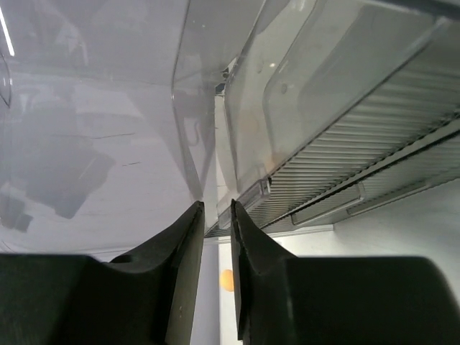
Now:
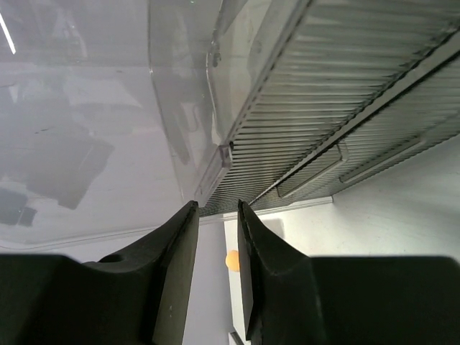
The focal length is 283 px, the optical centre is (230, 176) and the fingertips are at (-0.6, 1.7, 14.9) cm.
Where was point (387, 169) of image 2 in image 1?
[388, 204]
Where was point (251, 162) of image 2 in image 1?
[282, 194]
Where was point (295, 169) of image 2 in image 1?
[312, 202]
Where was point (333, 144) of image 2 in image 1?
[352, 183]
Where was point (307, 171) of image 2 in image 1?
[324, 204]
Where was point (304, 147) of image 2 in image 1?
[323, 184]
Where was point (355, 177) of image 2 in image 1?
[361, 210]
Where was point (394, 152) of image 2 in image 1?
[401, 192]
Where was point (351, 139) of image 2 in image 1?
[368, 181]
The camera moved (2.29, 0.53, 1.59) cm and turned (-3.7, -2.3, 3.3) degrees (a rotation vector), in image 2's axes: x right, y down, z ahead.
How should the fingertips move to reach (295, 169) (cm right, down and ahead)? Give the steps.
Same point in image 1: (312, 202)
Lens distortion: small
With the camera's turn undone = (312, 202) rotated by (3.7, 2.3, -3.3) degrees = (325, 179)
Parallax in x = 325 − 295 = 30 px
Pixels from centre = 325 − 230 = 95 px
Depth = (focal length × move right − pixels from centre × move ahead) ÷ parallax = (283 × 2.29 − 95 × 1.59) ÷ 30 = (648.07 − 151.05) ÷ 30 = 497.02 ÷ 30 = 16.6 cm
Right of the camera = (x − centre x) × depth ÷ focal length = (295 − 230) × 16.6 ÷ 283 = 3.8 cm
Down from the camera = (y − centre y) × depth ÷ focal length = (169 − 176) × 16.6 ÷ 283 = -0.4 cm
Offset = (right, down, depth) − fingertips = (3.8, -0.4, 16.6) − (-0.6, 1.7, 14.9) = (4.4, -2.1, 1.7) cm
Would the fingertips close on that exact spot? no
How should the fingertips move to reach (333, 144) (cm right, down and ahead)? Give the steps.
Same point in image 1: (352, 183)
Lens distortion: small
With the camera's turn undone = (352, 183) rotated by (3.7, 2.3, -3.3) degrees = (366, 157)
Parallax in x = 366 − 333 = 33 px
Pixels from centre = 366 − 230 = 136 px
Depth = (focal length × move right − pixels from centre × move ahead) ÷ parallax = (283 × 2.29 − 136 × 1.59) ÷ 33 = (648.07 − 216.24) ÷ 33 = 431.83 ÷ 33 = 13.1 cm
Right of the camera = (x − centre x) × depth ÷ focal length = (333 − 230) × 13.1 ÷ 283 = 4.8 cm
Down from the camera = (y − centre y) × depth ÷ focal length = (144 − 176) × 13.1 ÷ 283 = -1.5 cm
Offset = (right, down, depth) − fingertips = (4.8, -1.5, 13.1) − (-0.6, 1.7, 14.9) = (5.4, -3.2, -1.8) cm
Would the fingertips close on that exact spot? no
